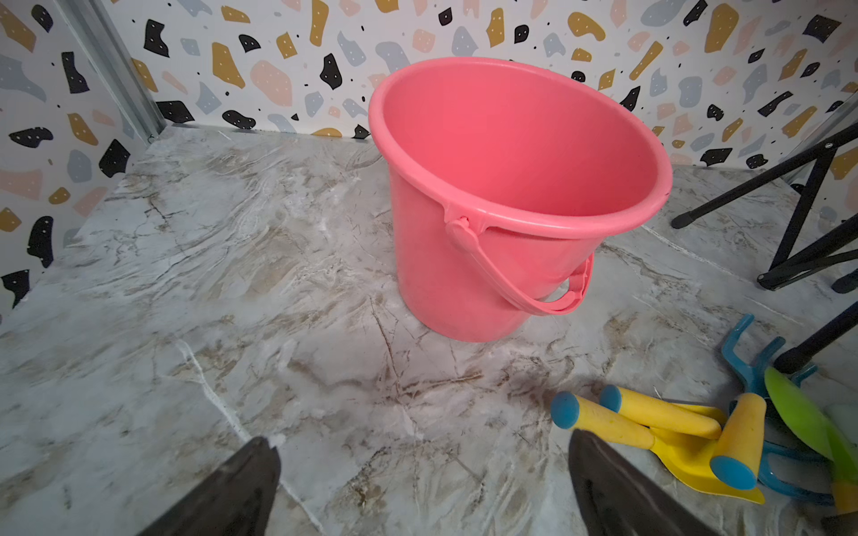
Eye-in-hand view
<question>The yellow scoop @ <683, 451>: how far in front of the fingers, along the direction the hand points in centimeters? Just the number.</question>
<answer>10.7</answer>
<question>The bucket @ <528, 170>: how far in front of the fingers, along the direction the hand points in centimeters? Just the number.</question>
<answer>26.7</answer>
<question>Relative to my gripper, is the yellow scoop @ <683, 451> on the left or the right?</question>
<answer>right</answer>
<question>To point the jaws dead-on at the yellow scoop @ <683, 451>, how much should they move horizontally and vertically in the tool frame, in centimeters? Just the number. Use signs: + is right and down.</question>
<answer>[22.7, 15.5]</answer>
